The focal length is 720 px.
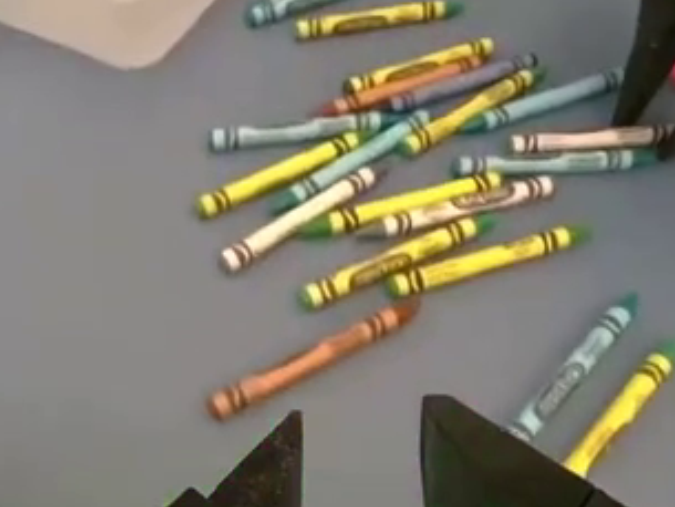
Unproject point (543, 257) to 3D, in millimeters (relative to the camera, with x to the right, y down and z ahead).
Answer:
(85, 2, 306)

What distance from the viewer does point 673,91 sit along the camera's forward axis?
1.201ft

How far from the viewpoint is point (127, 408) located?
257 millimetres

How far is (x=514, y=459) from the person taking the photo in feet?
0.271

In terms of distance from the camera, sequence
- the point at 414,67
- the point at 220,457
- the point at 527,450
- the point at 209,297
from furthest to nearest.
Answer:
the point at 414,67, the point at 209,297, the point at 220,457, the point at 527,450

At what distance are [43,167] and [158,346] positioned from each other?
0.358 ft

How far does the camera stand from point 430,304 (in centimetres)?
29.1

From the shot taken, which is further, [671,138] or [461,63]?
[461,63]

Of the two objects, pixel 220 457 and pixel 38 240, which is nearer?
pixel 220 457

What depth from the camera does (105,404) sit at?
0.843 ft

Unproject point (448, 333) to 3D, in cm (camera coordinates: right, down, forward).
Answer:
(4.3, 3.2, 28.4)

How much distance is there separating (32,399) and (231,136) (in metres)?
0.144

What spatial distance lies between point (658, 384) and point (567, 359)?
0.106ft

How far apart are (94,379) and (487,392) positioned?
0.148 metres

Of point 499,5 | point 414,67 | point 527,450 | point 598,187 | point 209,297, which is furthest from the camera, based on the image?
point 499,5

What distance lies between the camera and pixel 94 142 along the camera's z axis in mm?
328

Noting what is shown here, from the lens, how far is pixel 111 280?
287mm

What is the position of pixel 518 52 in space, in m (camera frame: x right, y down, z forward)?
(0.090, -0.100, 0.377)

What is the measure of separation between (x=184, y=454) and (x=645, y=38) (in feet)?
0.849

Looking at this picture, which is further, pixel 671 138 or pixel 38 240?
pixel 671 138

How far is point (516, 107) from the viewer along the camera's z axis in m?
0.344

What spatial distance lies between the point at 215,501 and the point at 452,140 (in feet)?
0.951

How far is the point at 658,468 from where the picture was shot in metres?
0.259
